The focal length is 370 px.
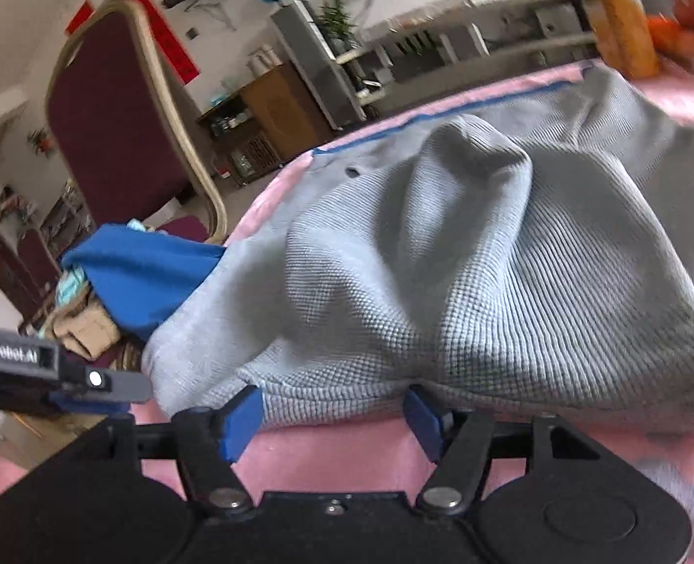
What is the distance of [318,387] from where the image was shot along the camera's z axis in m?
0.175

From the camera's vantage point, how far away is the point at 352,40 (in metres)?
1.923

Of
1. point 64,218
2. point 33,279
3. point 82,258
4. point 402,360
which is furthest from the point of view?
point 64,218

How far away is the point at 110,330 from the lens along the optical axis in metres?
0.341

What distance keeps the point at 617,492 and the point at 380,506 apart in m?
0.046

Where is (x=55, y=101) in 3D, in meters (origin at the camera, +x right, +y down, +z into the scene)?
(-0.622, -0.407, 0.530)

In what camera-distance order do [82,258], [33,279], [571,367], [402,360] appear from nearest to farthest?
[571,367]
[402,360]
[82,258]
[33,279]

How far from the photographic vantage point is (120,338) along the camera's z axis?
33.9cm

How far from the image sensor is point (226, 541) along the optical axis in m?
0.042

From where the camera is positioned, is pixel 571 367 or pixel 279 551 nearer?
pixel 279 551

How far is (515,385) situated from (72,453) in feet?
0.480

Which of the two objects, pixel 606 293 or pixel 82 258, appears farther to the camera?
pixel 82 258

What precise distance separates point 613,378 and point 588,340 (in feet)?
0.073

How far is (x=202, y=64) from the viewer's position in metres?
2.237

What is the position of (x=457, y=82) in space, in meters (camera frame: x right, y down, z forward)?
(0.692, -1.258, 1.973)

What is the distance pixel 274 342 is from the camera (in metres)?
0.223

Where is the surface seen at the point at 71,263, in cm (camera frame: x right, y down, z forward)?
(-37.0, -3.2, 39.0)

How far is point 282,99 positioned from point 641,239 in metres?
2.273

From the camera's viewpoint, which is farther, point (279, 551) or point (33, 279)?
point (33, 279)

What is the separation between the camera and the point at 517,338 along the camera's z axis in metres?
0.142

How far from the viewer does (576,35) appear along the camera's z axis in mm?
1421

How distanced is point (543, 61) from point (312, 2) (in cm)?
147.9

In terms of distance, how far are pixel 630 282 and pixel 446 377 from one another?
0.326 ft
